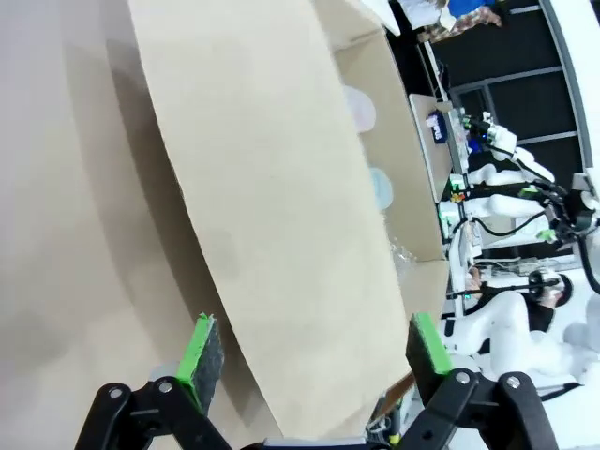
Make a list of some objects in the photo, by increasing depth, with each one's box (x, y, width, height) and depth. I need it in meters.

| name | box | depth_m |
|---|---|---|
| brown cardboard box | [0, 0, 445, 449] | 0.162 |
| brown cardboard box | [130, 0, 317, 438] | 0.197 |
| clear plastic wrap | [386, 221, 30, 64] | 0.481 |

